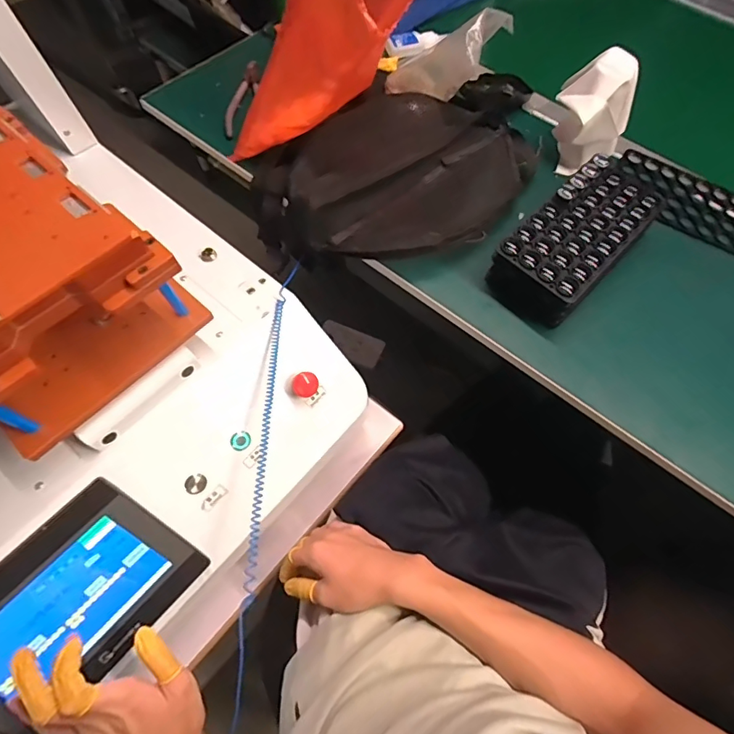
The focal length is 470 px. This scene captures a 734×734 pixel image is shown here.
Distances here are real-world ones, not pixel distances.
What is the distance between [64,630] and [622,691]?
507 millimetres

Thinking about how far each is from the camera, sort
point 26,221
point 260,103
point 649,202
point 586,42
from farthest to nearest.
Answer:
point 586,42
point 260,103
point 649,202
point 26,221

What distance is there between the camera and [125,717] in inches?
15.77

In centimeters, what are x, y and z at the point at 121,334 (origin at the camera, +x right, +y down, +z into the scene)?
(-22.9, -3.2, 46.7)

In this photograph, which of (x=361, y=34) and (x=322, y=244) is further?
(x=322, y=244)

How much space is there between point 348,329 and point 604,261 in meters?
0.886

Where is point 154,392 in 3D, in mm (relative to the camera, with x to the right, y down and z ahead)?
(-206, 23, 484)

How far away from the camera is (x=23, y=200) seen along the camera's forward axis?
0.386 m

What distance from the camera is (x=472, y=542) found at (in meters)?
0.538

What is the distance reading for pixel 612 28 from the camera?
91.4 centimetres

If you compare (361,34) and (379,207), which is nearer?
(361,34)

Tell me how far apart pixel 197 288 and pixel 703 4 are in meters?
1.025

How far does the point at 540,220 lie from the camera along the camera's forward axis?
0.479 m

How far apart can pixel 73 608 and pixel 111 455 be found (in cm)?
14.6

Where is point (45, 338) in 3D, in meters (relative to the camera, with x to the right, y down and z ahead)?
(-0.296, -0.028, 0.467)

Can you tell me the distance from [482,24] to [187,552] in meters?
0.673

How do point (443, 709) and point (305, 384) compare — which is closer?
point (443, 709)

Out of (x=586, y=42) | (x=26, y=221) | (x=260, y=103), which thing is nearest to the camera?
(x=26, y=221)

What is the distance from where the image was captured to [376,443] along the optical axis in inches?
27.24

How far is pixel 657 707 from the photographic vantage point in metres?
0.395

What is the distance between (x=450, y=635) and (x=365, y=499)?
0.539 ft

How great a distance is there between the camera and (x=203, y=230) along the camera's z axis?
585 millimetres

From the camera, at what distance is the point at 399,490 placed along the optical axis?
22.43 inches
